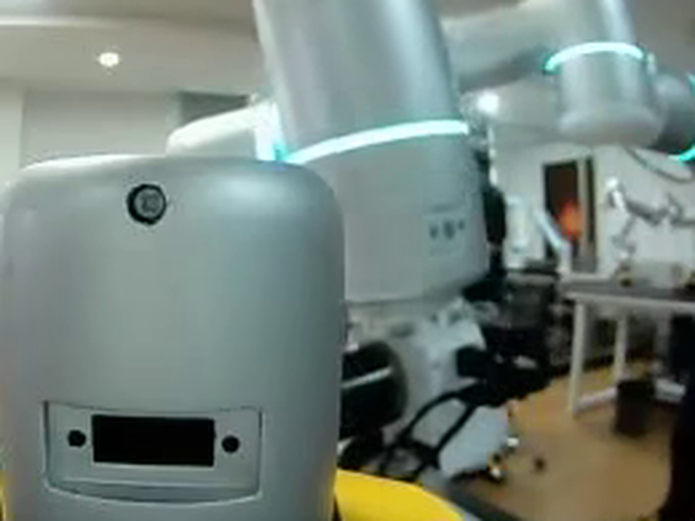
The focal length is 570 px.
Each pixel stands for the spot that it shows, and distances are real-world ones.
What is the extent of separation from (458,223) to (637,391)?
314.9 cm

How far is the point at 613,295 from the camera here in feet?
10.522

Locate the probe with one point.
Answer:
(167, 484)

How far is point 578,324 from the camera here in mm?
3318

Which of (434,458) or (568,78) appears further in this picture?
(568,78)

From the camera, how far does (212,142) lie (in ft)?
1.354

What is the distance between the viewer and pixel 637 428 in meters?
2.815

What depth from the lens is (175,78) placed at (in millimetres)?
4712

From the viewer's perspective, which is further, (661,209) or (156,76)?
(156,76)

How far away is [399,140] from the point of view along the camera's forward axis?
0.253 m

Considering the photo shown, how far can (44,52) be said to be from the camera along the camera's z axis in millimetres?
3713

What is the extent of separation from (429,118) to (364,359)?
0.118 m

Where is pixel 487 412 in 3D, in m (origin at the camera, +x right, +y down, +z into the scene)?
(0.075, 0.076, 0.279)

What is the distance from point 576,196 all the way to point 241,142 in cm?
532.6

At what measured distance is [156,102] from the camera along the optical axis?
4808mm

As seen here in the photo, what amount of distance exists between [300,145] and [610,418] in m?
3.407

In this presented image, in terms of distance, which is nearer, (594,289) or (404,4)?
(404,4)

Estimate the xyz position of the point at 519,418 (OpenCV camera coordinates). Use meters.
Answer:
(1.066, 0.914, 3.186)
